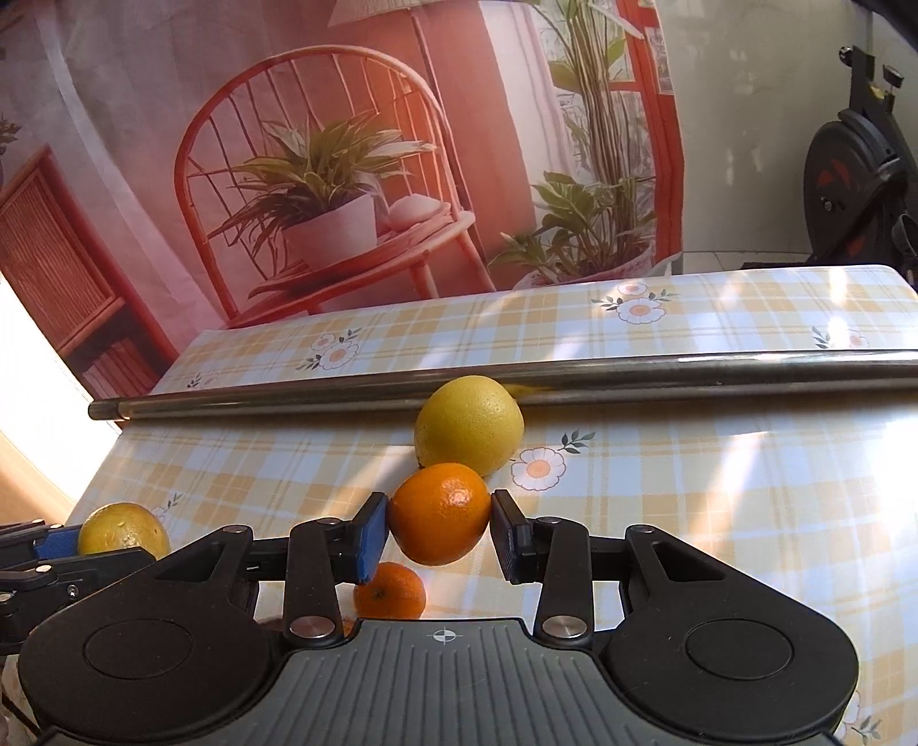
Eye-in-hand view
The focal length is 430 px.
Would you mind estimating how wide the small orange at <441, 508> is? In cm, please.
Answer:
around 3 cm
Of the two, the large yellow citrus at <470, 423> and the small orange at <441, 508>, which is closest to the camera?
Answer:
the small orange
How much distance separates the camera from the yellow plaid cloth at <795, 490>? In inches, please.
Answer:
around 6 in
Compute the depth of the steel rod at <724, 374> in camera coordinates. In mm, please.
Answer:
around 206 mm
